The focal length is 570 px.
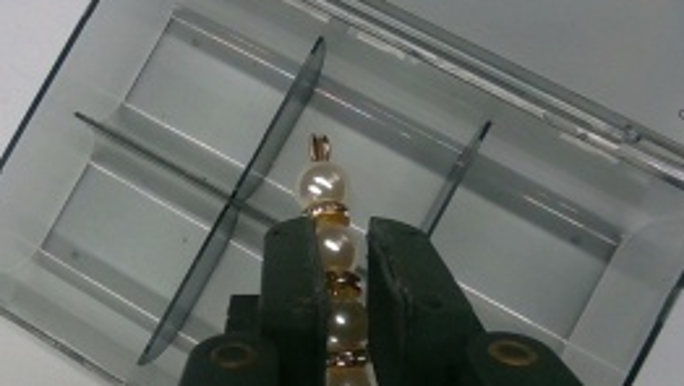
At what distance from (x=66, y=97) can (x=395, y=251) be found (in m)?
0.128

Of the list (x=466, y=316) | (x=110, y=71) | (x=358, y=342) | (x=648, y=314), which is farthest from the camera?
(x=110, y=71)

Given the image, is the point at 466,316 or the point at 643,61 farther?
the point at 643,61

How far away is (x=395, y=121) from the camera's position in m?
0.201

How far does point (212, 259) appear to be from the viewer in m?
0.189

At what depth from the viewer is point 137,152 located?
0.195 metres

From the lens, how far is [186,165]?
0.653ft

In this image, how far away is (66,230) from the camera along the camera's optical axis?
19.6cm

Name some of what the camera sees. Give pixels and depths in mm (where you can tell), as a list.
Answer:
- pearl bead string (338, 282)
- box (131, 181): 198 mm

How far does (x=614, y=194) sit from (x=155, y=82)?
0.520ft

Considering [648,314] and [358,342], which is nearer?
[358,342]

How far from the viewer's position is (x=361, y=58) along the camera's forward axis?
183 millimetres

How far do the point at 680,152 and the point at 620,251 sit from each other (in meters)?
0.045

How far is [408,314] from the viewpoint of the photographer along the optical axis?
7.7cm

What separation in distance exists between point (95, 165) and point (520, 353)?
17.2 cm

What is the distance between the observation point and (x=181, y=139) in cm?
20.0

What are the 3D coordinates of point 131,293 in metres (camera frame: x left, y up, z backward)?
(0.074, -0.035, -0.193)

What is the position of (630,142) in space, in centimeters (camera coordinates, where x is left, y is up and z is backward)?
(-7.5, 1.3, -15.7)
